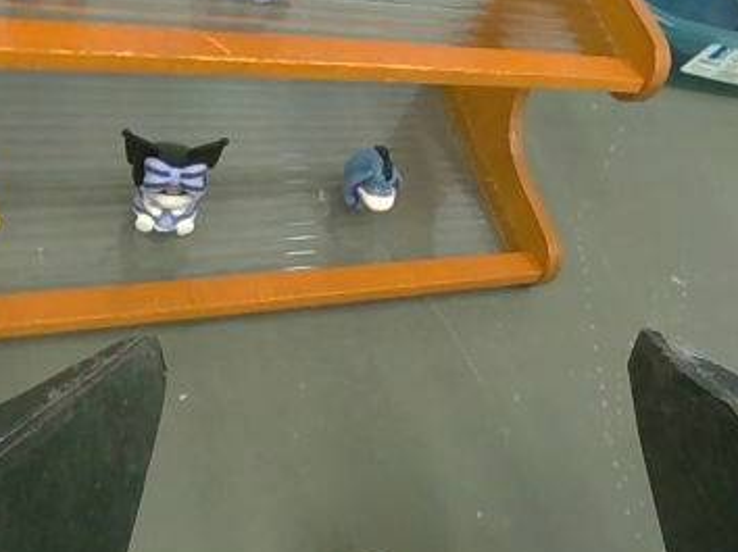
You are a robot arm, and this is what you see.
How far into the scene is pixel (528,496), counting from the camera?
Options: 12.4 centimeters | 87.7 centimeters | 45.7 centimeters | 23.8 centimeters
45.7 centimeters
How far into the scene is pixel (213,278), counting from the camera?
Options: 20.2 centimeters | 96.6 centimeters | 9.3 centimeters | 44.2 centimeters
44.2 centimeters
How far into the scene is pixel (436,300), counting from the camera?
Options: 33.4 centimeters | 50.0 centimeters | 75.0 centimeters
50.0 centimeters
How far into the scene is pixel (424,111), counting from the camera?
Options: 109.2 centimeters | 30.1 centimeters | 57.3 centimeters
57.3 centimeters
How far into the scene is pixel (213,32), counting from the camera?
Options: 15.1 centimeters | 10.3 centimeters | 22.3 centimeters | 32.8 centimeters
32.8 centimeters
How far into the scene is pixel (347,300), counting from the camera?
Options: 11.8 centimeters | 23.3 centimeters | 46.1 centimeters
46.1 centimeters
